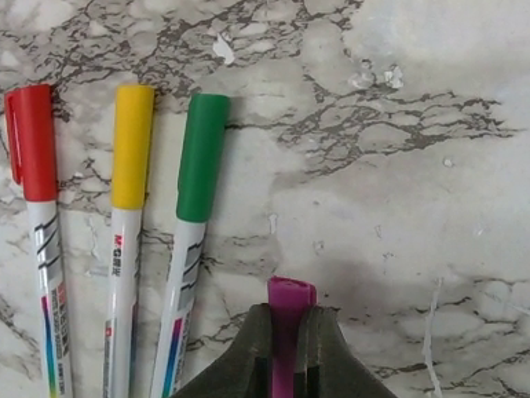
how big is the yellow cap lengthwise
(in cm)

4.0 centimetres

How far should the jaws open to grab the yellow cap, in cm?

1.1 centimetres

Tell me the distance from the viewpoint to the yellow cap. (in cm)

17.6 centimetres

